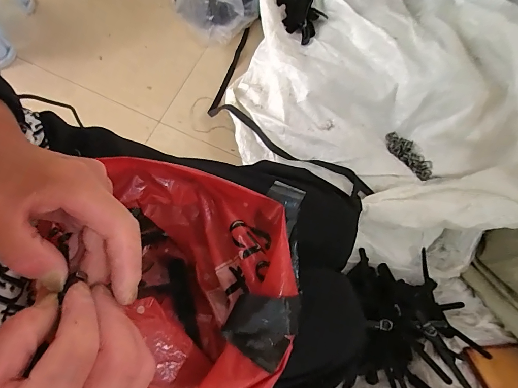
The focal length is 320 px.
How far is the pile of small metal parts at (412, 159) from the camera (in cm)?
62.9
